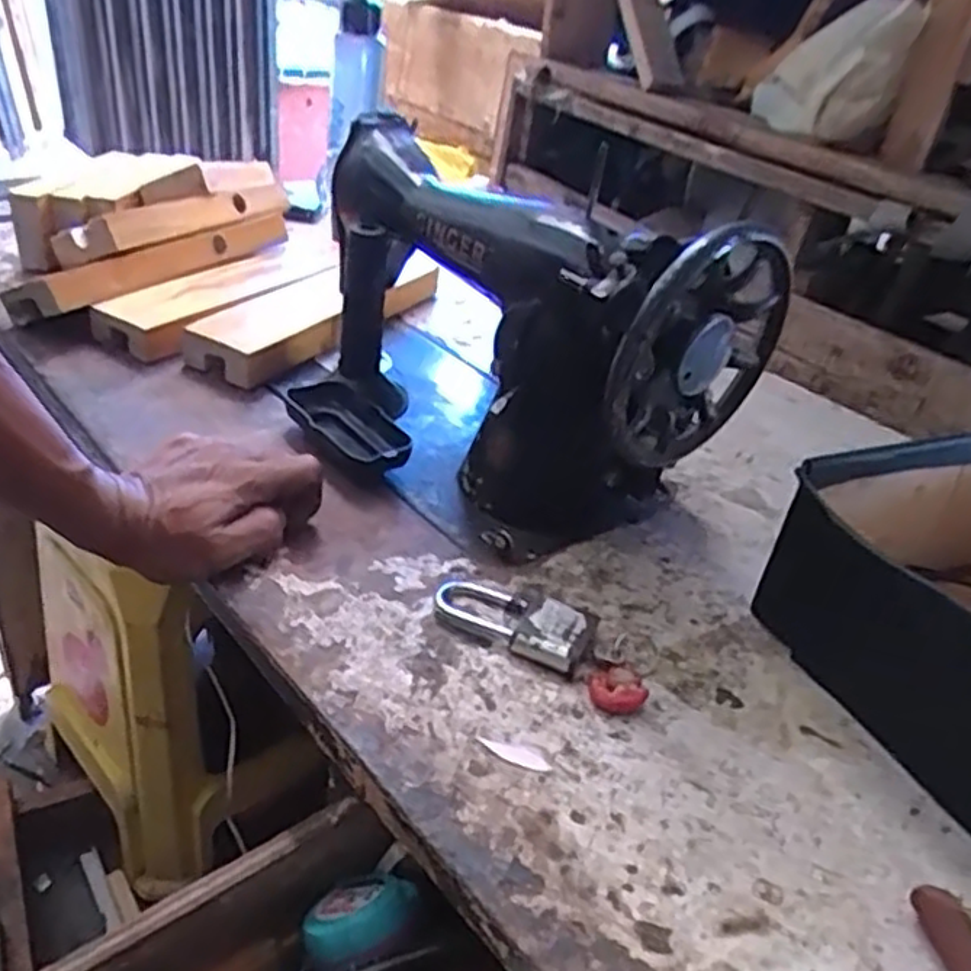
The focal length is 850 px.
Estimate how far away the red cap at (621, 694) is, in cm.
44.5
